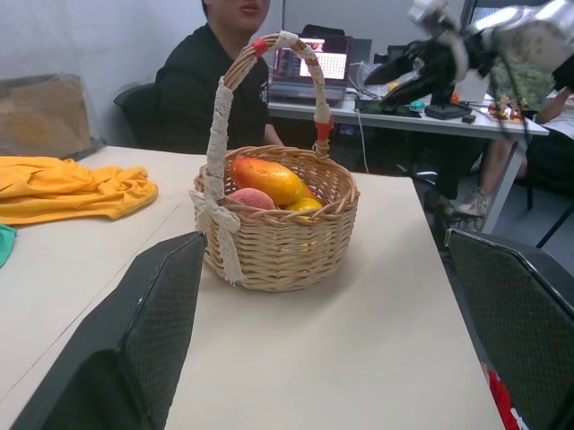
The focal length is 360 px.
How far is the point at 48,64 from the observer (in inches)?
26.22

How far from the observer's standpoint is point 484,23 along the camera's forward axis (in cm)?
41.2

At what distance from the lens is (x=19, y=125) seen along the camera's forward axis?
2.023ft

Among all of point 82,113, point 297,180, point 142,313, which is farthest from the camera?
point 82,113

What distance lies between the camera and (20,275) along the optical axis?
408mm

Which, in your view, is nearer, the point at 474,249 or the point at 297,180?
the point at 474,249

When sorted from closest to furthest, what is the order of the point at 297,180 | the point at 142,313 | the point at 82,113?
1. the point at 142,313
2. the point at 297,180
3. the point at 82,113

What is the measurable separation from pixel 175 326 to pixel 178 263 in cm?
1.4

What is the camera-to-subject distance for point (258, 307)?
36.5cm

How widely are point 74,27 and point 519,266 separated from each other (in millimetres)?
924

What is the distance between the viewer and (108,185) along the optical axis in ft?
1.84

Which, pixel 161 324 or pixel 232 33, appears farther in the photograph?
pixel 232 33

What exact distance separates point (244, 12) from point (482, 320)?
2.977 ft

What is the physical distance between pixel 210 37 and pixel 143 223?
0.59 meters

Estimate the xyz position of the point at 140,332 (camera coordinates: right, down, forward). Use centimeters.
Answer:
(-2.5, 2.0, 6.1)

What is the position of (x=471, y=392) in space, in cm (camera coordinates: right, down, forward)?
(15.8, 15.1, 29.9)

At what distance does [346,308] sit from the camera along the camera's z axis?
372 millimetres

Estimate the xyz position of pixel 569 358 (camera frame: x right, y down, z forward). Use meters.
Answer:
(0.049, 0.025, 0.060)

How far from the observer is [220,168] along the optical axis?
317mm

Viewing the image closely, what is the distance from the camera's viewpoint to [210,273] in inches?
16.06

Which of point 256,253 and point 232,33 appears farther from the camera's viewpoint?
point 232,33

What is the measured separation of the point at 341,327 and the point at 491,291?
0.28 metres

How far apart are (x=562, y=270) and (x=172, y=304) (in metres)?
0.08
